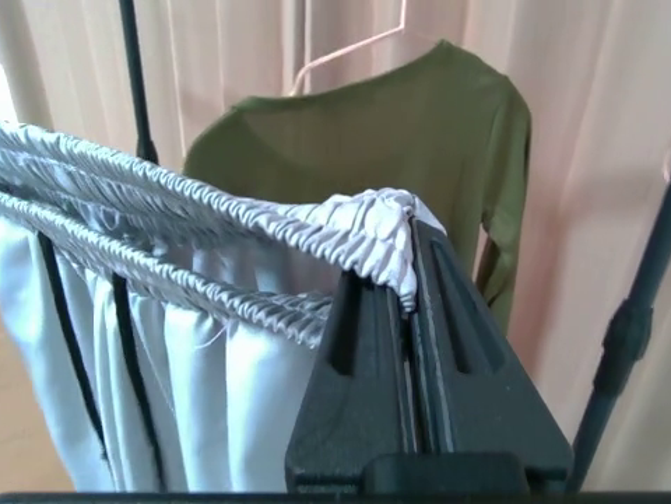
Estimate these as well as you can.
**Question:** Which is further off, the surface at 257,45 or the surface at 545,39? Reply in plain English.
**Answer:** In terms of distance to the camera, between the surface at 257,45 and the surface at 545,39 the larger belongs to the surface at 257,45.

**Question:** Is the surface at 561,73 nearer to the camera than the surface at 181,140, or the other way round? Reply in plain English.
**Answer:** Checking the surface at 181,140 against the surface at 561,73, the one with less depth is the surface at 561,73.

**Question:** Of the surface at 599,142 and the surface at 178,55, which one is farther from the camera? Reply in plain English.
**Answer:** Of the surface at 178,55 and the surface at 599,142, the one with the larger depth is the surface at 178,55.

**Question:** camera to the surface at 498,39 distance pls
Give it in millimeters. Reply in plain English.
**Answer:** The camera's distance to the surface at 498,39 comes out to 563 mm.

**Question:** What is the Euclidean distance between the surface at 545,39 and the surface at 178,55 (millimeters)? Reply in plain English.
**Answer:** Taking depth into account, the surface at 545,39 and the surface at 178,55 are 626 mm apart.

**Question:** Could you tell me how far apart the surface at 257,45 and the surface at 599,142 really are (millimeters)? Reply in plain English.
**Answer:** distance from the surface at 257,45 to the surface at 599,142 is roughly 538 mm

